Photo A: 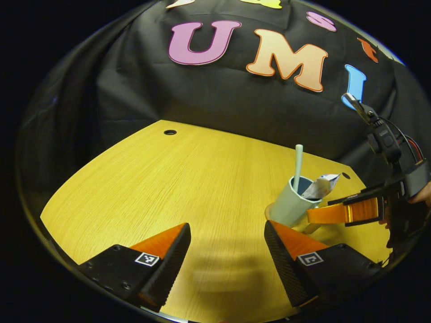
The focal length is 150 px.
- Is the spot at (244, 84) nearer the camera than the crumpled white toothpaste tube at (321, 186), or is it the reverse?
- The crumpled white toothpaste tube at (321, 186).
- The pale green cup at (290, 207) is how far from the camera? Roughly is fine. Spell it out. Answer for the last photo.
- Two hundred twenty-two millimetres.
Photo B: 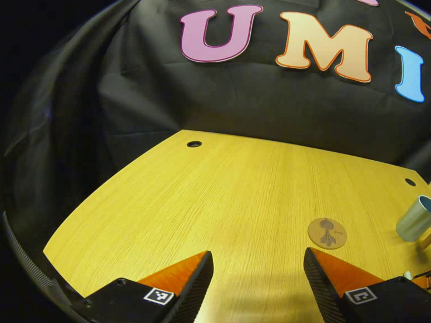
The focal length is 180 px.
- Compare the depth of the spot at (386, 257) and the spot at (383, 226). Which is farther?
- The spot at (383, 226).
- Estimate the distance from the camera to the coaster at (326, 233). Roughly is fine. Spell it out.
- Two hundred fifty-nine millimetres.
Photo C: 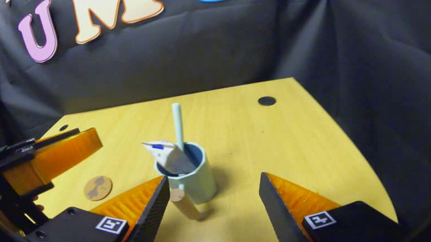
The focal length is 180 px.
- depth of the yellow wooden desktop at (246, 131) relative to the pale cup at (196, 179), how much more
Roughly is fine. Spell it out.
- One hundred eighty-nine millimetres.
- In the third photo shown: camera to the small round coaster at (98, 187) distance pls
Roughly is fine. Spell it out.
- Three hundred twenty-three millimetres.
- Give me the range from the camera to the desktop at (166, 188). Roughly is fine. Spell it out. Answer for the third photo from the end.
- Three hundred eleven millimetres.
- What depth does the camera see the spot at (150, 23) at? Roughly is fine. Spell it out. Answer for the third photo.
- Five hundred seven millimetres.
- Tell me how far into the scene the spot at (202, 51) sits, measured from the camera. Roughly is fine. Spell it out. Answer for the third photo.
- Five hundred eighty-eight millimetres.
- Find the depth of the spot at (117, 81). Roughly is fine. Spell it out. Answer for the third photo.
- Six hundred twenty-nine millimetres.
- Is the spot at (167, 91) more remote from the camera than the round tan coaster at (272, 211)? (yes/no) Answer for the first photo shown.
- Yes.
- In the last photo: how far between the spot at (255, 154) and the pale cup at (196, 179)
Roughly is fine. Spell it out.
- One hundred sixty-three millimetres.
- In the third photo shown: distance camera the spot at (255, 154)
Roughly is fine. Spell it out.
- Three hundred fifty-five millimetres.
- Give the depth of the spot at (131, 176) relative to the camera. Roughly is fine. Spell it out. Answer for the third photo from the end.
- Three hundred twenty-one millimetres.
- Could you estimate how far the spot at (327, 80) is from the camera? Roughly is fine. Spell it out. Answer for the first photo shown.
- Three hundred eighty-seven millimetres.
